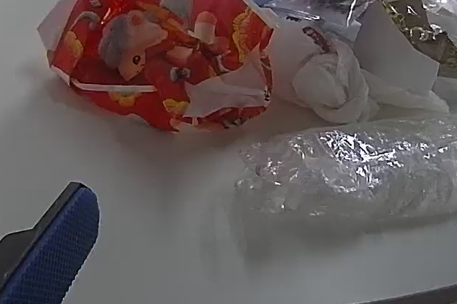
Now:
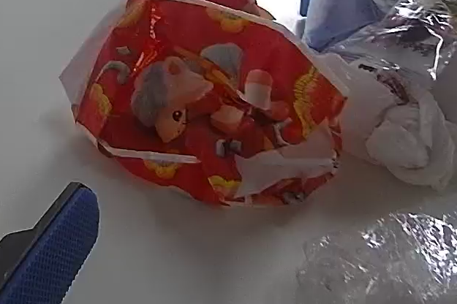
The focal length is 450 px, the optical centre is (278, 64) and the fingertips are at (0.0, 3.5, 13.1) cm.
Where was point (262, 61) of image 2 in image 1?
[208, 5]
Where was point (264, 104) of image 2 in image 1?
[209, 39]
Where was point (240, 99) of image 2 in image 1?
[190, 36]
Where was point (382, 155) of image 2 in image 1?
[306, 93]
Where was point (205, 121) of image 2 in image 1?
[161, 57]
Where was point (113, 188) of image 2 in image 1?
[83, 119]
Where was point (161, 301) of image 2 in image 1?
[123, 203]
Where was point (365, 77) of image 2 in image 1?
[291, 27]
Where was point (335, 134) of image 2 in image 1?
[266, 67]
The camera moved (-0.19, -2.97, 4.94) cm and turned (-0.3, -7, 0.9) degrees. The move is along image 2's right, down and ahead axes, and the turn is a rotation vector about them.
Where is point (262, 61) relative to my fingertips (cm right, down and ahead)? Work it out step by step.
Match in image 1: (208, 5)
Lens distortion: small
Corrected for the turn = (208, 5) rotated by (0.3, 7, -0.9) degrees = (263, 4)
Shift in y = 4 - 61 = -57 px
Pixels from centre = 4 - 64 = -60 px
Depth = (focal length * move down - pixels from centre * move ahead) / shift = (450 * (-2.97) - (-60) * 4.94) / (-57) = (-1336.5 - (-296.4)) / (-57) = -1040.1 / (-57) = 18.2 cm
Right of the camera = (x - centre x) * depth / focal length = (262 - 278) * 18.2 / 450 = -0.6 cm
Down from the camera = (y - centre y) * depth / focal length = (61 - 64) * 18.2 / 450 = -0.1 cm
From the fingertips = (right, down, depth) - fingertips = (-0.6, -0.1, 18.2) - (0.0, 3.5, 13.1) = (-0.6, -3.6, 5.1) cm
Would the fingertips close on that exact spot? no
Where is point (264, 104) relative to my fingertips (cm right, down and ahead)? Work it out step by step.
Match in image 1: (209, 39)
Lens distortion: small
Corrected for the turn = (209, 39) rotated by (0.3, 7, -0.9) degrees = (264, 38)
Shift in y = 38 - 104 = -66 px
Pixels from centre = 38 - 64 = -26 px
Depth = (focal length * move down - pixels from centre * move ahead) / shift = (450 * (-2.97) - (-26) * 4.94) / (-66) = (-1336.5 - (-128.44)) / (-66) = -1208.06 / (-66) = 18.3 cm
Right of the camera = (x - centre x) * depth / focal length = (264 - 278) * 18.3 / 450 = -0.6 cm
Down from the camera = (y - centre y) * depth / focal length = (104 - 64) * 18.3 / 450 = 1.6 cm
From the fingertips = (right, down, depth) - fingertips = (-0.6, 1.6, 18.3) - (0.0, 3.5, 13.1) = (-0.6, -1.9, 5.2) cm
Would the fingertips close on that exact spot? no
